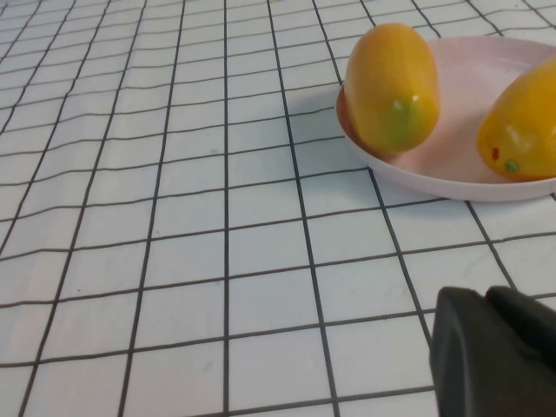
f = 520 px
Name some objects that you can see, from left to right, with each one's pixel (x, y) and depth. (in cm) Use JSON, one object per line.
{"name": "yellow mango", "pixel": [392, 89], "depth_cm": 31.1}
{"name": "pink bowl", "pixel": [473, 71], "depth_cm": 41.8}
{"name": "yellow mango", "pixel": [516, 139], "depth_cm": 28.8}

